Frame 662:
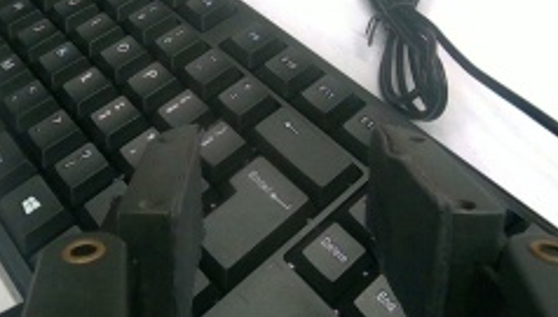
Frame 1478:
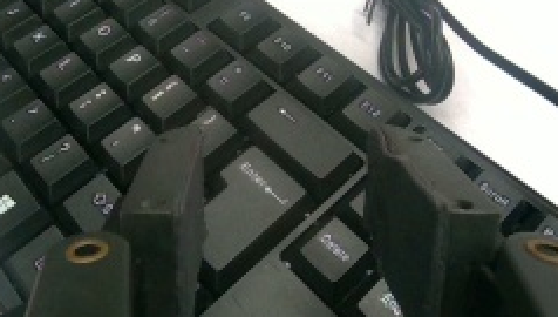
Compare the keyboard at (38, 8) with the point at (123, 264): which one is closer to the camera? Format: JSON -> {"result": "point at (123, 264)"}
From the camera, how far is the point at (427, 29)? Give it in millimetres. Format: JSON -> {"result_mm": 178}
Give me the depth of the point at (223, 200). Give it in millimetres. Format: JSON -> {"result_mm": 140}
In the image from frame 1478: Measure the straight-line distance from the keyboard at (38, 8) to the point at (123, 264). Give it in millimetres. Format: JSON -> {"result_mm": 155}
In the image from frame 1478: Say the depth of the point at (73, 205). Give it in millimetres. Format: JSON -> {"result_mm": 139}
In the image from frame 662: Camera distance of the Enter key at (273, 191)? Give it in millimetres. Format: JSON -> {"result_mm": 155}
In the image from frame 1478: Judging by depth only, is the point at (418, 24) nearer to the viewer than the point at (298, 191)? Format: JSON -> {"result": false}
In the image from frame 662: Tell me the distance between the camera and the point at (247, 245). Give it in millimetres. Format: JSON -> {"result_mm": 146}
